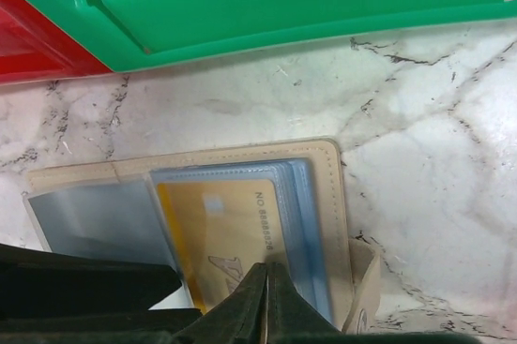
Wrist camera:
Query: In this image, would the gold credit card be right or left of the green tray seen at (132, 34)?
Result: right
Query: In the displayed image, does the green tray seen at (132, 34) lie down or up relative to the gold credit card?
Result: up
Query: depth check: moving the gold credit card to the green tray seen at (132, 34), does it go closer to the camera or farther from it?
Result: closer
